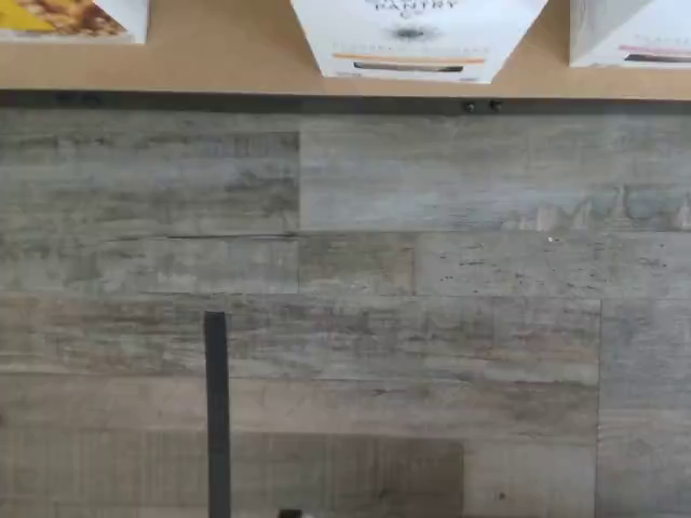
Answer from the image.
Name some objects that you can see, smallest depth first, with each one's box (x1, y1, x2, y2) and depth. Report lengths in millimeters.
- white cardboard box: [292, 0, 547, 83]; 359 mm
- white cardboard box: [571, 0, 691, 68]; 365 mm

